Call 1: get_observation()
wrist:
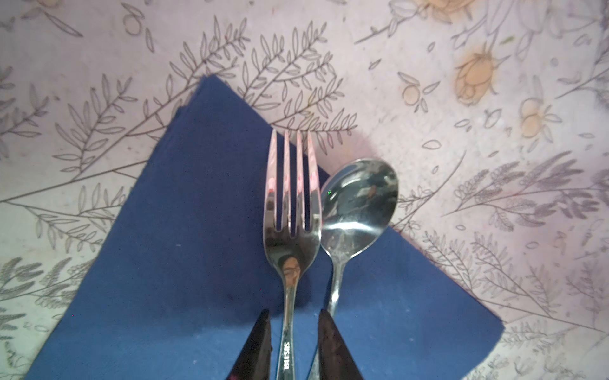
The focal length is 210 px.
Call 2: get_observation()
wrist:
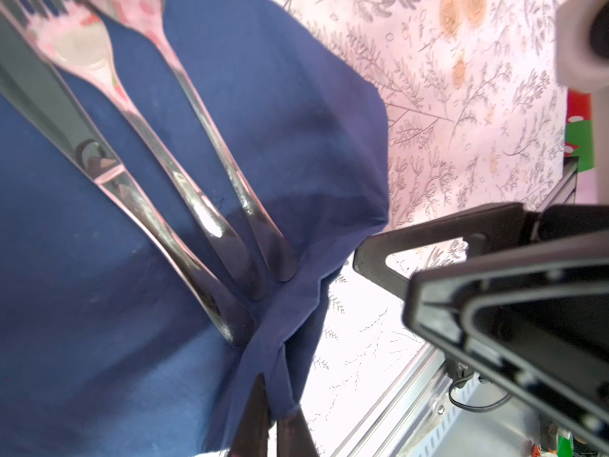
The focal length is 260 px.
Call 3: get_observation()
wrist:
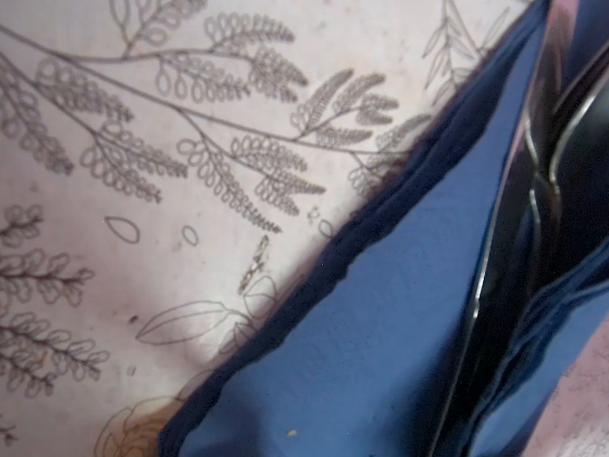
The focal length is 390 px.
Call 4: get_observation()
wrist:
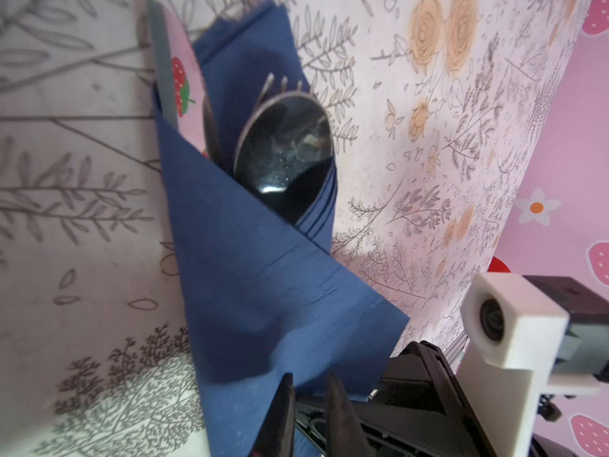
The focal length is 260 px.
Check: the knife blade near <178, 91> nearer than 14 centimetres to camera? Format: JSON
{"answer": true}

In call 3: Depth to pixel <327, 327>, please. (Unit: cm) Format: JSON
{"answer_cm": 9.7}

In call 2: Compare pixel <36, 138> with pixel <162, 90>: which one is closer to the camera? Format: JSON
{"answer": "pixel <36, 138>"}

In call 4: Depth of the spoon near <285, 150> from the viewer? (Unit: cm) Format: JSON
{"answer_cm": 8.4}

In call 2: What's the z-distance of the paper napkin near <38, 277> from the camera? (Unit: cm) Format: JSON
{"answer_cm": 7.7}

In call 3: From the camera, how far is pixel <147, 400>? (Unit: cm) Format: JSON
{"answer_cm": 7.7}

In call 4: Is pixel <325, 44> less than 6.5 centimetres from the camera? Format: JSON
{"answer": false}

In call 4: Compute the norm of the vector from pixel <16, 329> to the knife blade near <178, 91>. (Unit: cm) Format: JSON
{"answer_cm": 6.6}

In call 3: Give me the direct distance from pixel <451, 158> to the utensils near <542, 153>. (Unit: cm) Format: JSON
{"answer_cm": 4.0}

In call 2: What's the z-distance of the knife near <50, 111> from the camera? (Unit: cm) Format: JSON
{"answer_cm": 7.6}

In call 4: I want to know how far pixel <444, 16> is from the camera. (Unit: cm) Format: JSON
{"answer_cm": 13.7}

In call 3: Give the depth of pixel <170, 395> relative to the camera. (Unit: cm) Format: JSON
{"answer_cm": 8.1}

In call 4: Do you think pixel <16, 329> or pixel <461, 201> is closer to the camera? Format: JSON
{"answer": "pixel <16, 329>"}

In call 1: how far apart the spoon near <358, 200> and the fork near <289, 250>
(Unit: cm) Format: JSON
{"answer_cm": 3.4}

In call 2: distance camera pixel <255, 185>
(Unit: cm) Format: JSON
{"answer_cm": 12.5}

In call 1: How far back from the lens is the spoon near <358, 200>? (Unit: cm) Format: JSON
{"answer_cm": 8.7}

